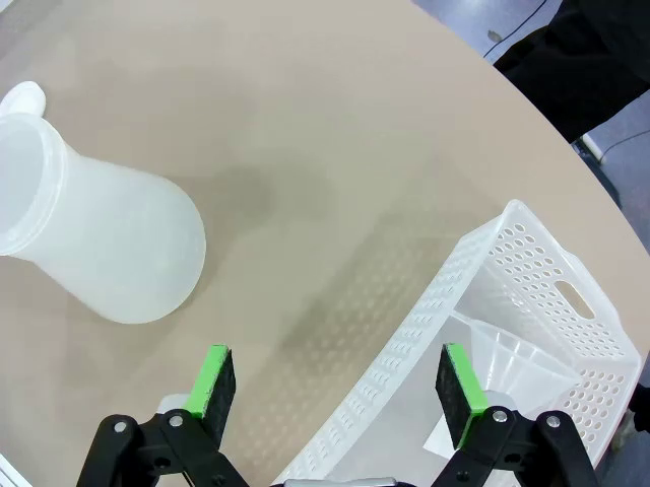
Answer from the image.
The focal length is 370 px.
<question>How far would I have to move to get from the conical flask near (x=103, y=244) to the spot at pixel (x=490, y=245) in a straight line?
(A) 129 millimeters
(B) 80 millimeters
(C) 209 millimeters
(D) 49 millimeters</question>
<answer>C</answer>
<question>How far is the conical flask near (x=103, y=244) from me, looking through this camera?
(A) 127 millimeters
(B) 178 millimeters</question>
<answer>A</answer>
<question>Does the spot at pixel (x=211, y=435) fall at a range of less than 230 millimeters from the camera?
(A) Yes
(B) No</question>
<answer>A</answer>
<question>Report the depth value at the spot at pixel (x=277, y=32).
(A) 592 millimeters
(B) 1228 millimeters
(C) 2548 millimeters
(D) 285 millimeters</question>
<answer>D</answer>
<question>What's the z-distance of the spot at pixel (x=490, y=245) from the camera?
(A) 214 millimeters
(B) 343 millimeters</question>
<answer>A</answer>
<question>From the camera's viewpoint, is the spot at pixel (x=315, y=300) closer in than the spot at pixel (x=564, y=198)?
(A) No
(B) Yes</question>
<answer>B</answer>
<question>quick q: the spot at pixel (x=115, y=37) under 580 millimeters from the cam?
(A) Yes
(B) No</question>
<answer>A</answer>
